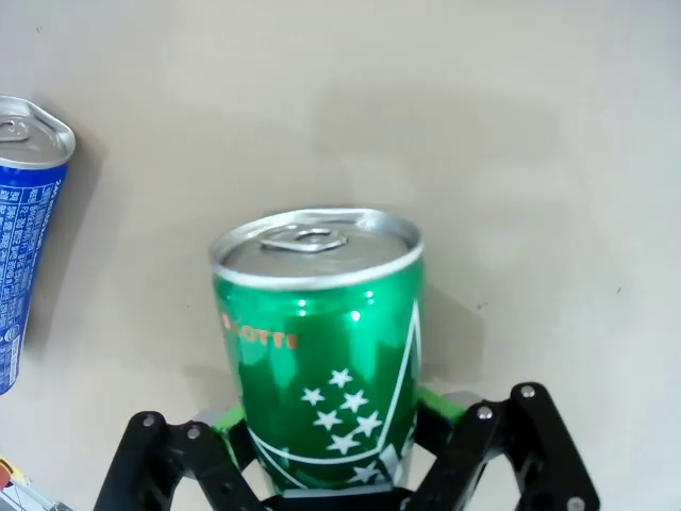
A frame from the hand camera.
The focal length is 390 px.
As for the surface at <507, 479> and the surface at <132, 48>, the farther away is the surface at <507, 479>.
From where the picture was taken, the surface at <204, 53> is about 4 inches away.
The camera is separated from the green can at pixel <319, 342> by 3 inches.
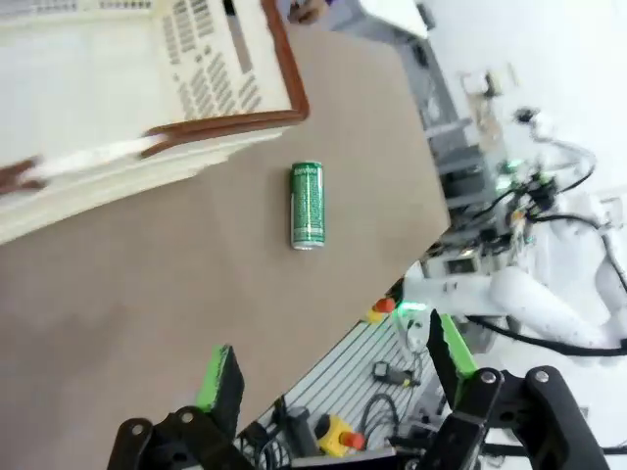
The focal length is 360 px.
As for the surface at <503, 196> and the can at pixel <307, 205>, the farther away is the surface at <503, 196>.
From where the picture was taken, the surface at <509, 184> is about 86 inches away.
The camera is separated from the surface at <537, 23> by 110 inches.
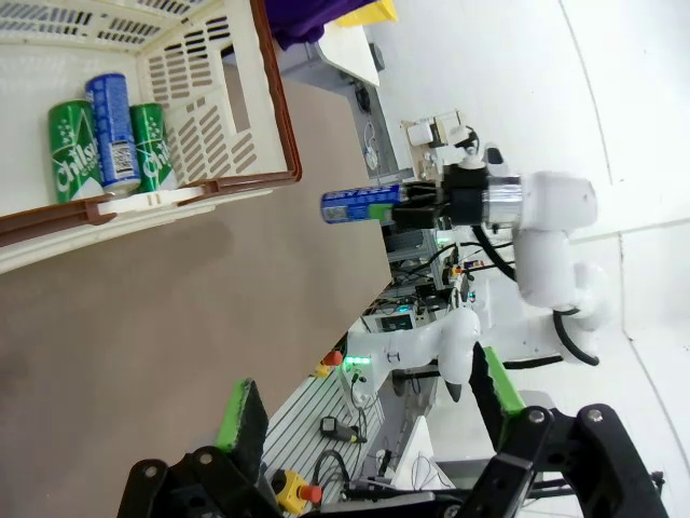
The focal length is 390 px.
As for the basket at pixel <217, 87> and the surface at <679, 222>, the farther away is the surface at <679, 222>.
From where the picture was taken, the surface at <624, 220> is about 139 inches away.
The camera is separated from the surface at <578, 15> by 118 inches.
